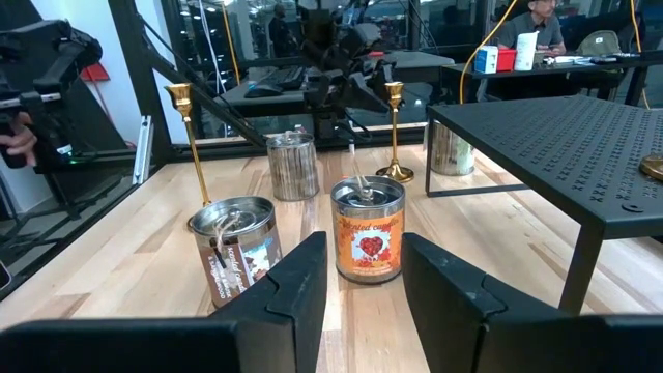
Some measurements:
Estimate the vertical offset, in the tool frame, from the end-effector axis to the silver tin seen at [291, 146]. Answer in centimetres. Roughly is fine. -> 6 centimetres down.
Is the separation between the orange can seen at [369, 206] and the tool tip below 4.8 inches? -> Nope.
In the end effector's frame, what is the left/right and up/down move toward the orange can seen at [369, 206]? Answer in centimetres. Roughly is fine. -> 2 centimetres right, 7 centimetres down.
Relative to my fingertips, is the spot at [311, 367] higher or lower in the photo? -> Lower.
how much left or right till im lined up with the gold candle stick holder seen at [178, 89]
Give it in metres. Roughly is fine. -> 0.20 metres left.
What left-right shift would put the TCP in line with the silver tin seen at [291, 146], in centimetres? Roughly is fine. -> 8 centimetres left.
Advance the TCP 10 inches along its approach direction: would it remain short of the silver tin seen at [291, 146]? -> Yep.
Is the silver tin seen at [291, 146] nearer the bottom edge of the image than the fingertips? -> Nope.
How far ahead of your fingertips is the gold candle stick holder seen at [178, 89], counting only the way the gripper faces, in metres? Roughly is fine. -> 0.33 metres.
